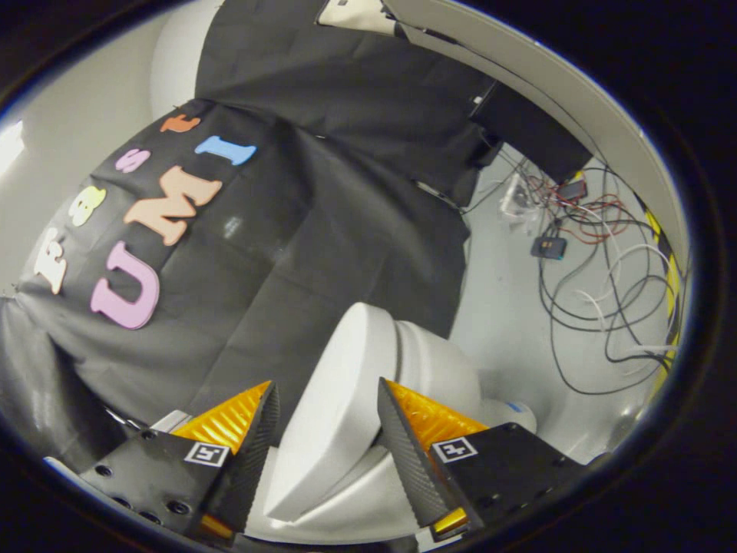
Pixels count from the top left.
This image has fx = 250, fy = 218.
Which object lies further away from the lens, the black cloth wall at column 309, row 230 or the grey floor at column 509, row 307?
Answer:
the black cloth wall
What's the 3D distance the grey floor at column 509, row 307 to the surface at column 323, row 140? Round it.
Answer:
119 cm
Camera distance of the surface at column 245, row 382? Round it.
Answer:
66 cm
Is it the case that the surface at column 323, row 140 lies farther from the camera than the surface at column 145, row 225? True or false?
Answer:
true
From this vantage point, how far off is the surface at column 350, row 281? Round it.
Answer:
92 cm
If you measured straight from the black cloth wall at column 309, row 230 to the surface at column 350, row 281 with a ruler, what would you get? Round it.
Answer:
28 cm
